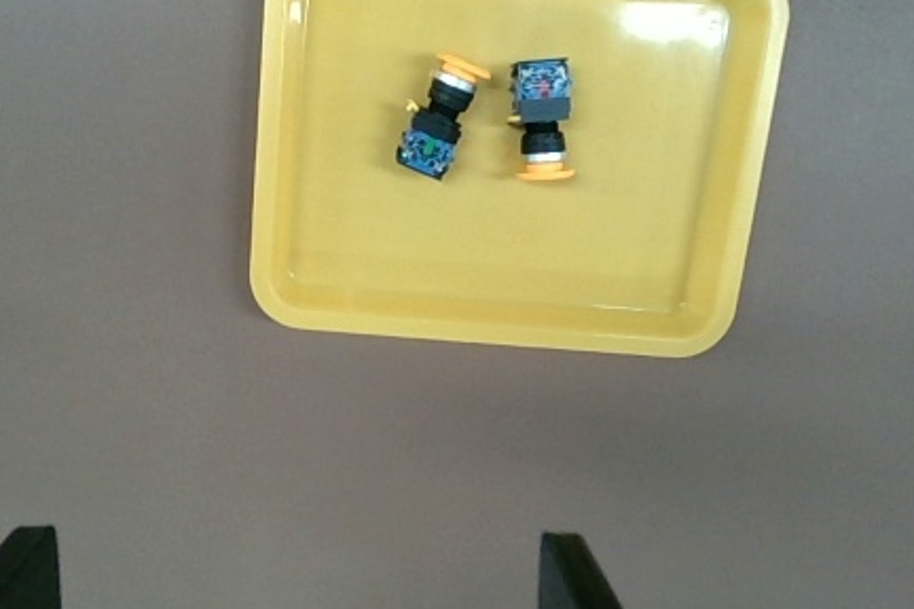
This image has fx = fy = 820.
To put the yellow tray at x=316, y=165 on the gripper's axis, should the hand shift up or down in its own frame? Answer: up
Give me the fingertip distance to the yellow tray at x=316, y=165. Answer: approx. 41.9 cm
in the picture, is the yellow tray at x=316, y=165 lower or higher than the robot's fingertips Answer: higher
